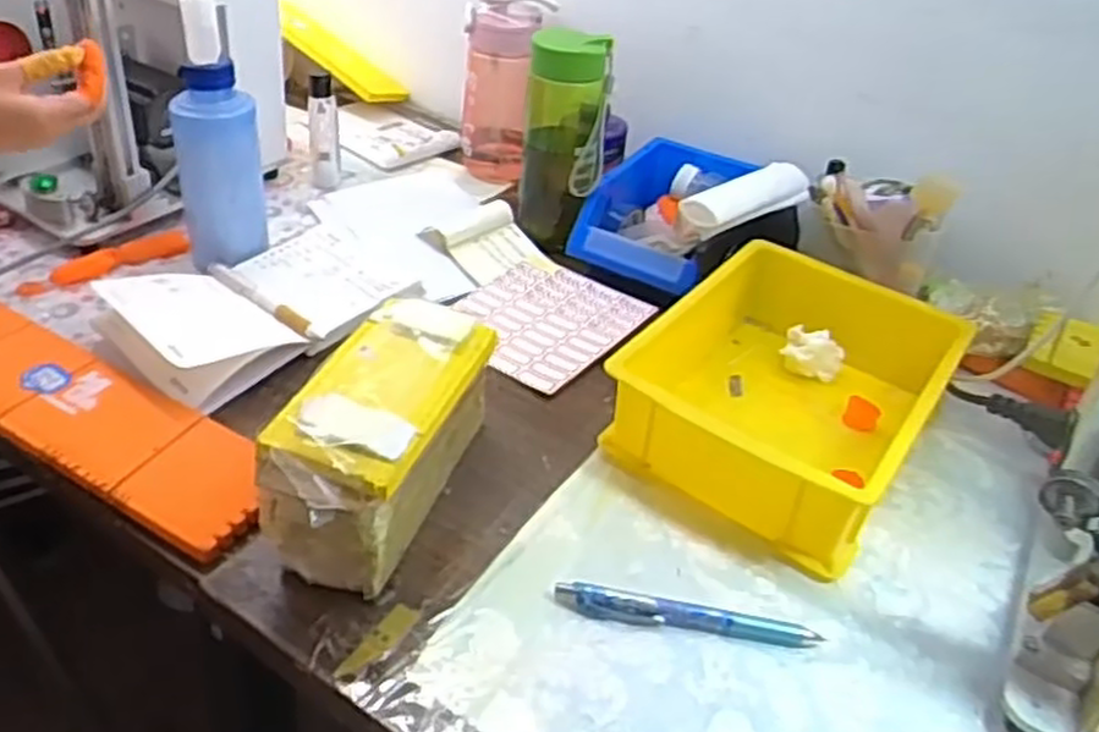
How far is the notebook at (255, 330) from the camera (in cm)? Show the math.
Edge pixels: (119, 353), (416, 280)
Actual size parallel to the image plane ≈ 24.3 cm
Apparent size = √((416 - 119)² + (353 - 280)²) = 306 px
Focal length ≈ 900 px
Depth = focal length × actual size / apparent size = 900 × 24.3 / 306 = 71.5 cm
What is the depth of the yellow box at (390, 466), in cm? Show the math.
Edge pixels: (448, 307), (290, 571)
Actual size parallel to the image plane ≈ 18.5 cm
Apparent size = √((448 - 290)² + (571 - 307)²) = 308 px
Depth = focal length × actual size / apparent size = 900 × 18.5 / 308 = 54.1 cm
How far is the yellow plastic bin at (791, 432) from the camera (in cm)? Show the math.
Edge pixels: (625, 343), (888, 490)
Actual size parallel to the image plane ≈ 20.8 cm
Apparent size = √((888 - 625)² + (490 - 343)²) = 301 px
Depth = focal length × actual size / apparent size = 900 × 20.8 / 301 = 62.2 cm
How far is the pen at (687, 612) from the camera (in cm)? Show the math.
Edge pixels: (552, 592), (822, 643)
Actual size parallel to the image plane ≈ 15.1 cm
Apparent size = √((822 - 552)² + (643 - 592)²) = 275 px
Depth = focal length × actual size / apparent size = 900 × 15.1 / 275 = 49.4 cm
